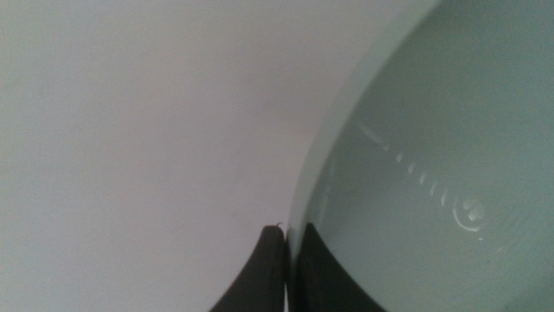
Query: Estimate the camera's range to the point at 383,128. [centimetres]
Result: roughly 13.4 centimetres
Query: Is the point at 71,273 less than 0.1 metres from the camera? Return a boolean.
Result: false
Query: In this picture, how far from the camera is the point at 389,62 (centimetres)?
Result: roughly 15.8 centimetres
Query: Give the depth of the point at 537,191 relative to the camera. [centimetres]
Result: roughly 15.2 centimetres
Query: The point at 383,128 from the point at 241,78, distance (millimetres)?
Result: roughly 112 millimetres
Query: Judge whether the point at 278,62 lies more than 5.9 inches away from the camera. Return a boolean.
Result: true
